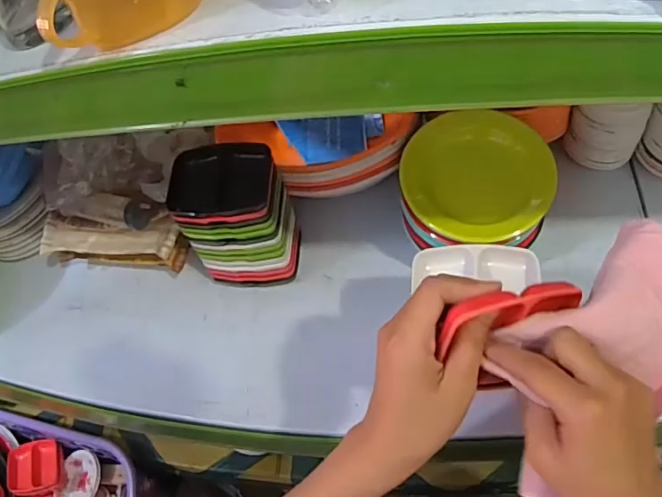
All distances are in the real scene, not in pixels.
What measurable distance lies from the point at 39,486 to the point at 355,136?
0.638 m

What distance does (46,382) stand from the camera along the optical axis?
1.947 feet

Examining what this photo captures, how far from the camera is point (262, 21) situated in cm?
25.3

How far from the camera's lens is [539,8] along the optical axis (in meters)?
0.223

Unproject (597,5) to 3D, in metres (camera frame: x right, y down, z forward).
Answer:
(0.126, -0.114, 0.219)

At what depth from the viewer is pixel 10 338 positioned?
2.069ft

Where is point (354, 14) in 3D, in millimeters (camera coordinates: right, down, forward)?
(9, -111, 244)

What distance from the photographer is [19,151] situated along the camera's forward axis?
1.842 ft

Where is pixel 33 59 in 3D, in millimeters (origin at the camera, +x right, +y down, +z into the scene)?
(-188, -107, 287)

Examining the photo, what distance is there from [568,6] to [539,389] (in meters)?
0.198

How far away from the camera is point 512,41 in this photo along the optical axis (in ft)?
0.706

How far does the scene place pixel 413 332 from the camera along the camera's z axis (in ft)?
0.956

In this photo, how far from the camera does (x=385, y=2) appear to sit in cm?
24.5

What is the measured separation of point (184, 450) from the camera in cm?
63.2
